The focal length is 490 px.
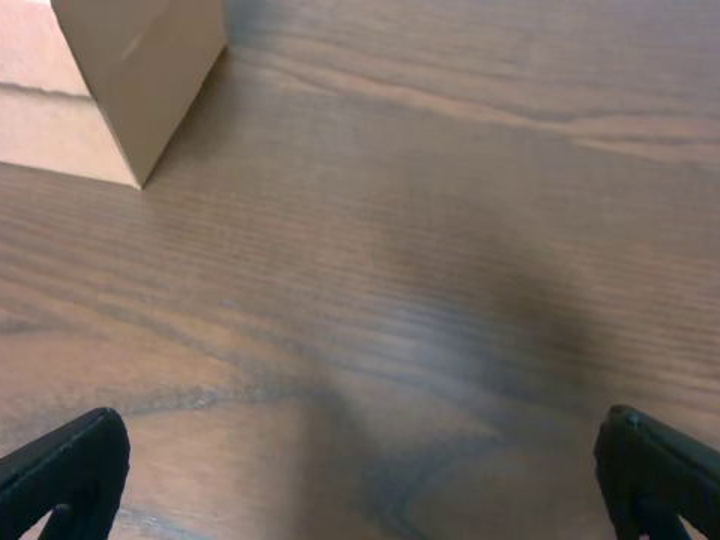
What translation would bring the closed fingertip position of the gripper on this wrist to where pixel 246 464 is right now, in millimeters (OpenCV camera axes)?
(-41, 38, 86)

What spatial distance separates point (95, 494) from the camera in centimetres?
8.6

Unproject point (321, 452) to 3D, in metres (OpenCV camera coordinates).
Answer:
(-0.015, 0.069, 0.185)

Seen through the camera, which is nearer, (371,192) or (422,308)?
(422,308)

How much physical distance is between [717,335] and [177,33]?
30.1 cm

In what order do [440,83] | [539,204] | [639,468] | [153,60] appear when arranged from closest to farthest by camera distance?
1. [639,468]
2. [153,60]
3. [539,204]
4. [440,83]

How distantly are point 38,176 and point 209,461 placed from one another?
17.7 cm

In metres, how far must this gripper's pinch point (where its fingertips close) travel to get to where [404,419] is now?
0.103

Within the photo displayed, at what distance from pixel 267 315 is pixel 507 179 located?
0.486ft

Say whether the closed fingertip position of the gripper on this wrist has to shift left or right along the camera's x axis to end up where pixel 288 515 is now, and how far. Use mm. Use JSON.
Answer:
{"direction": "left", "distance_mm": 25}

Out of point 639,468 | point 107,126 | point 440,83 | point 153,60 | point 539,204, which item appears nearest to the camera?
point 639,468

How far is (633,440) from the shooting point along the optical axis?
0.273 ft

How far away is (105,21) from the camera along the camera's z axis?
192 mm

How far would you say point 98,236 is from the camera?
0.759ft

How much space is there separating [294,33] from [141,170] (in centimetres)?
15.1

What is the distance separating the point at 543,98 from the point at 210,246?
22.1cm

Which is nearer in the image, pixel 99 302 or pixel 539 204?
pixel 99 302

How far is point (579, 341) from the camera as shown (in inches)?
8.47

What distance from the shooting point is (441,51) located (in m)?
0.323

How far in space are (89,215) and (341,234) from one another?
125 mm

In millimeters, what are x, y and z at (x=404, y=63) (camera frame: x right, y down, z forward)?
(29, -134, 314)

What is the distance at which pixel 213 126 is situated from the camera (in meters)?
0.275

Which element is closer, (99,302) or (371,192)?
(99,302)

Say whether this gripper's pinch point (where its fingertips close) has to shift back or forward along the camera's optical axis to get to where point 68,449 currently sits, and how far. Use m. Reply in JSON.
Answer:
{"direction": "back", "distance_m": 0.018}

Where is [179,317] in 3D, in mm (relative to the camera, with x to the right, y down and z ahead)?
(-79, 21, 211)

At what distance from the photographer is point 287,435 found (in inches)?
7.37

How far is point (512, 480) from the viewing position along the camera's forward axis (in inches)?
7.20
